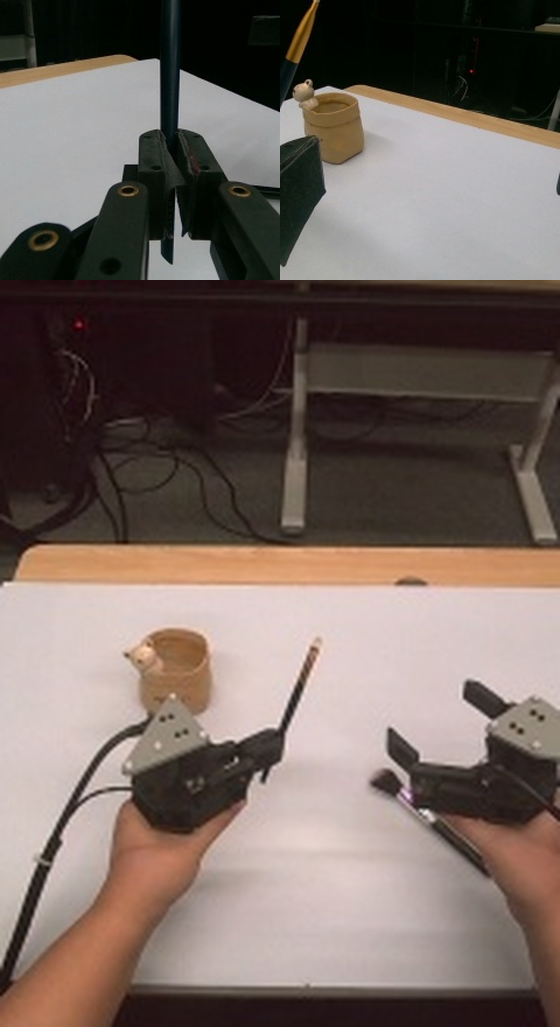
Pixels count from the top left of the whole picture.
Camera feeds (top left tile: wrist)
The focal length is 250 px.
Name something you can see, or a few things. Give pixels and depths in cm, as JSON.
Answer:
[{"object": "dark brush handle", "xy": [168, 70], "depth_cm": 8.9}]

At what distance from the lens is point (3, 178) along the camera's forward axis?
0.23 meters

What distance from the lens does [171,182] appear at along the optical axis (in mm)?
81

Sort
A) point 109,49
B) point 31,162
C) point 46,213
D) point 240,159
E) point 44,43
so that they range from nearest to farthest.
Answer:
point 46,213 → point 31,162 → point 240,159 → point 109,49 → point 44,43

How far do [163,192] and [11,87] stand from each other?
1.205ft

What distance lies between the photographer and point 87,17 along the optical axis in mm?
2241

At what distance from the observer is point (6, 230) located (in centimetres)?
19.1

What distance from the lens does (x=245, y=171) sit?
29.9 centimetres

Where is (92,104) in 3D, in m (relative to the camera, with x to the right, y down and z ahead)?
(-0.069, -0.052, 0.374)

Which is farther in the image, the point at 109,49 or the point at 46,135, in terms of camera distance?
the point at 109,49

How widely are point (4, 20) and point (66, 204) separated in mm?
1666

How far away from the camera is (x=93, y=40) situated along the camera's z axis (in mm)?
2399

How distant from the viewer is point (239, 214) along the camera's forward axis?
0.202 ft

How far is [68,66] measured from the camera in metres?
0.53

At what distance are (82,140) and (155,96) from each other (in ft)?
0.60

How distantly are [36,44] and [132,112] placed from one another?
5.224 ft

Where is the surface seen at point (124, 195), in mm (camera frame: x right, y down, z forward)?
(-4, 15, 69)

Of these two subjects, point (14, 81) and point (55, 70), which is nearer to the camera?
point (14, 81)
